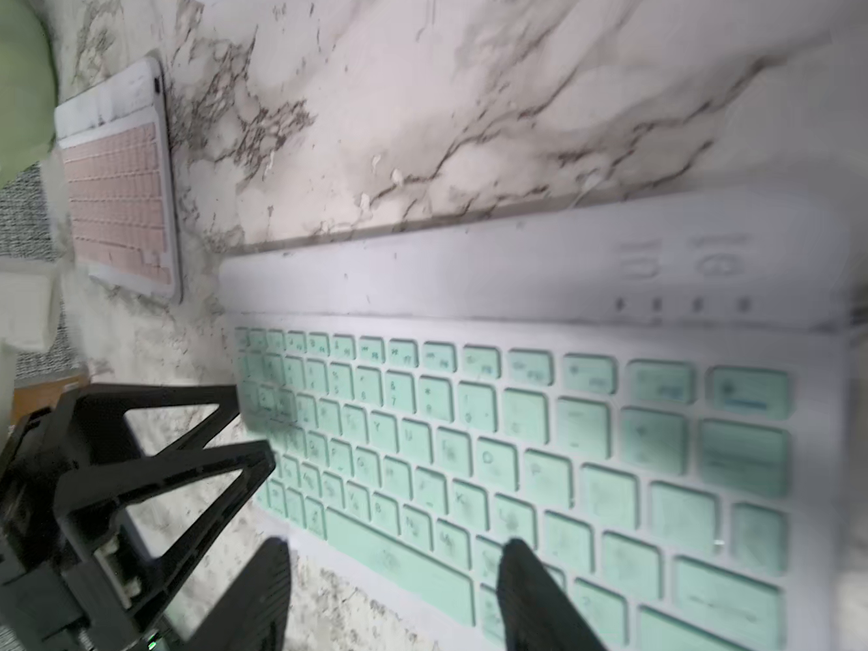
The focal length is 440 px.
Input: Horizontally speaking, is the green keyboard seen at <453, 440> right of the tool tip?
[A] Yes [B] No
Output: [A] Yes
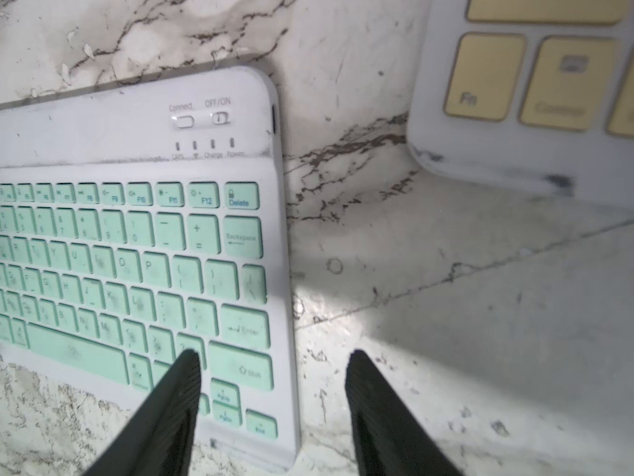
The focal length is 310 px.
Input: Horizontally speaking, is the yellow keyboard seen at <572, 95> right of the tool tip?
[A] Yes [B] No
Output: [A] Yes
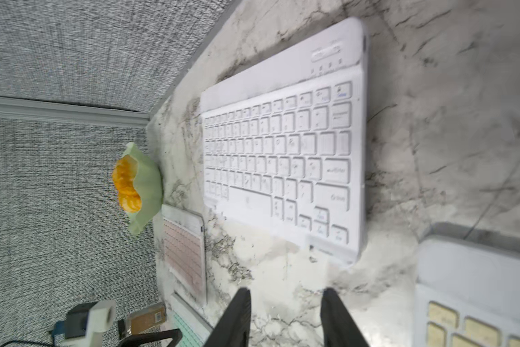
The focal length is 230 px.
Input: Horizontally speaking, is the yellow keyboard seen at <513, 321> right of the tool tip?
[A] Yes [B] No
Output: [A] Yes
